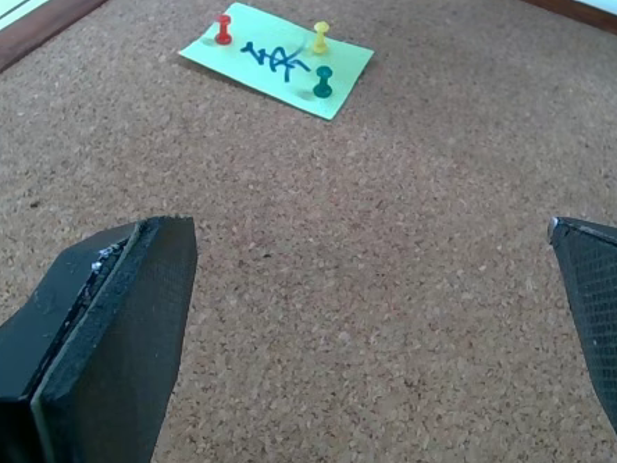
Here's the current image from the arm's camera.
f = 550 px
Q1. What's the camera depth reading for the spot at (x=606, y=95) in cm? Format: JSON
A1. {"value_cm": 25.8}

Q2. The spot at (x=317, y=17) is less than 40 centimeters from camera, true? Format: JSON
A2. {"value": true}

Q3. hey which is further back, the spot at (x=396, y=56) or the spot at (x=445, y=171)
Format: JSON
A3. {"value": "spot at (x=396, y=56)"}

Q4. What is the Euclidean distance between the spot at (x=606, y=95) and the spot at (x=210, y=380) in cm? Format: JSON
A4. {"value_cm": 22.8}

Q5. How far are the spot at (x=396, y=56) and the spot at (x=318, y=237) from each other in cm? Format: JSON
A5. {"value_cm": 11.5}

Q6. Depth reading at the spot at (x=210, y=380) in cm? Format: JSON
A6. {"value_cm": 15.6}

